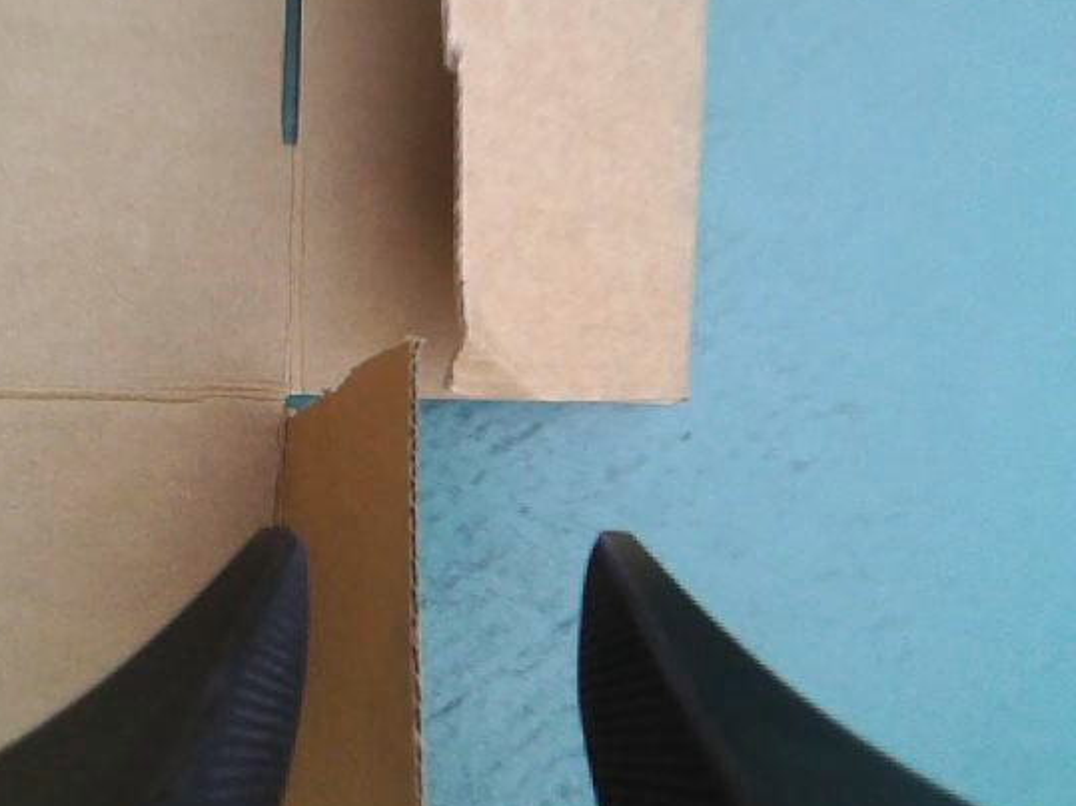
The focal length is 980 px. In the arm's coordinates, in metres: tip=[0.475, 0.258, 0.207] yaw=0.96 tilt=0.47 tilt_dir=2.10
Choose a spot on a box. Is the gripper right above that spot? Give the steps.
Box: at (80, 272)
Where the gripper would land: (401, 560)
Error right in the picture ≈ -0.060 m
Error up in the picture ≈ 0.053 m
Picture right, in the arm's axes = (cos(yaw), sin(yaw)) = (cos(0.96), sin(0.96)) = (0.574, 0.819)
Picture up, in the arm's axes = (-sin(yaw), cos(yaw)) = (-0.819, 0.574)
Move = error right × picture right + error up × picture up = -0.060 × (0.574, 0.819) + 0.053 × (-0.819, 0.574) = (-0.078, -0.019) m
Goal = tip + move = (0.475, 0.258) + (-0.078, -0.019) = (0.397, 0.239) m
Length of the move = √((-0.078)² + (-0.019)²) = 0.080 m
Lined up (within 0.02 m)? 0.080 ≥ 0.02, so no
